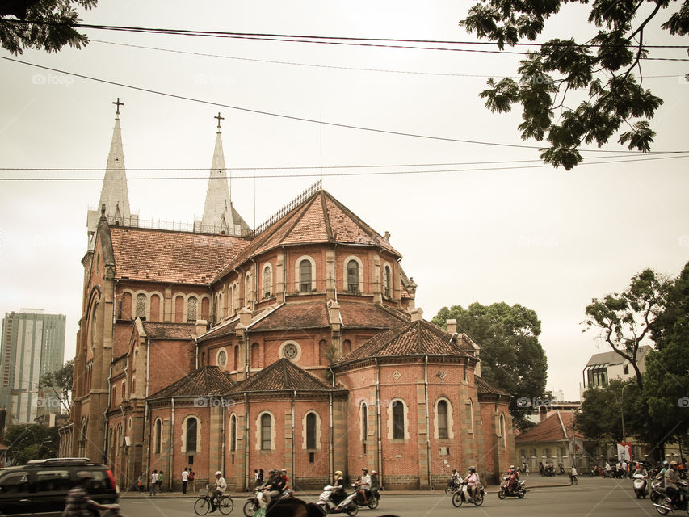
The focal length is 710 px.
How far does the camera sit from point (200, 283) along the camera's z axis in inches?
2264

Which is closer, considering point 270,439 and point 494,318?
point 270,439

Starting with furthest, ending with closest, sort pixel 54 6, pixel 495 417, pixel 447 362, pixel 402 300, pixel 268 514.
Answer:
pixel 402 300, pixel 495 417, pixel 447 362, pixel 54 6, pixel 268 514

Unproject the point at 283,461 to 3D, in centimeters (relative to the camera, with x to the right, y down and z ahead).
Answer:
(-311, 1044, 3676)

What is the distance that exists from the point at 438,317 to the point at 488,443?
31.9m

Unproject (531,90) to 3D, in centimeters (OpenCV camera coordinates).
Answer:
(318, -287, 1210)

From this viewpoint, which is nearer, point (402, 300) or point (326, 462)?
point (326, 462)

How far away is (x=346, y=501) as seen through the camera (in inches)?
896

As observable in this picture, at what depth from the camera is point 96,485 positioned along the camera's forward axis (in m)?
18.4

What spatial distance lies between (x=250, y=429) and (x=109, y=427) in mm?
18704

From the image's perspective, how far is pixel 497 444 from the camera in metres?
42.6

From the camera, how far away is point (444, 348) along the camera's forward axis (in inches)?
1449

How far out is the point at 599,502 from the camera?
2541 cm

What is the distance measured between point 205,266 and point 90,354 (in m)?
11.4

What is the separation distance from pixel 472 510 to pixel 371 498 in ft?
13.1

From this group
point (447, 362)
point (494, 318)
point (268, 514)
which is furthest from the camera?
point (494, 318)

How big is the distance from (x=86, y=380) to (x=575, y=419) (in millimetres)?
45742

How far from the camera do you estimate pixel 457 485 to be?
31459 millimetres

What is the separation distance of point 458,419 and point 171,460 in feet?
54.6

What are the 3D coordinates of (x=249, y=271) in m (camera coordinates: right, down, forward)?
(-6.50, 0.86, 49.31)

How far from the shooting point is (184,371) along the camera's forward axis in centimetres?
4812

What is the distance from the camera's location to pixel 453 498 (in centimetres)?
2626

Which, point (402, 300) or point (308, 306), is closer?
point (308, 306)
